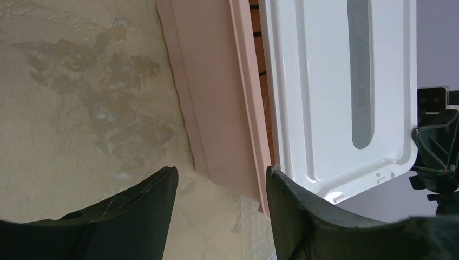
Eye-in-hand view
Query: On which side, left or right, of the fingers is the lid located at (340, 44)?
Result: right
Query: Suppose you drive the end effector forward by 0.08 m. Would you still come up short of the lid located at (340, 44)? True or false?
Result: true
